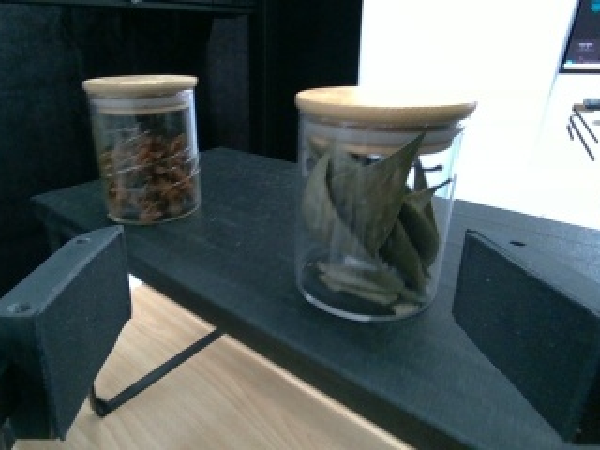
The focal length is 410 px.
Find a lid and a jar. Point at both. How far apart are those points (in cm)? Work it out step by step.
Lid: at (351, 104), depth ≈ 13.9 cm
Jar: at (379, 139), depth ≈ 13.8 cm
Difference across the image ≈ 1.5 cm
Depth difference = 13.9 - 13.8 = 0.1 cm
Distance = sqrt(difference across the image^2 + depth difference^2) = sqrt(1.5^2 + 0.1^2) = 1.5 cm
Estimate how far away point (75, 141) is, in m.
1.196
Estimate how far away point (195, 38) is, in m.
1.414
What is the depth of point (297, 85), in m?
1.586
